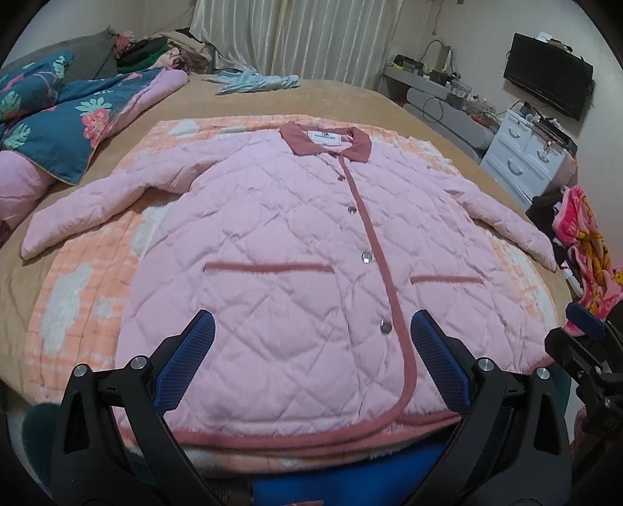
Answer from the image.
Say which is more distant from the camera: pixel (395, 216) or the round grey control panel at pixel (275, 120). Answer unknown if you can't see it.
unknown
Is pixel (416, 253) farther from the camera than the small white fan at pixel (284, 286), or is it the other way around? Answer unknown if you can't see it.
unknown
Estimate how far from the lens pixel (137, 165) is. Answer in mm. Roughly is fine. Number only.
381
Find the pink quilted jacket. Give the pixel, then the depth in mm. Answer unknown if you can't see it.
(296, 273), 254 millimeters
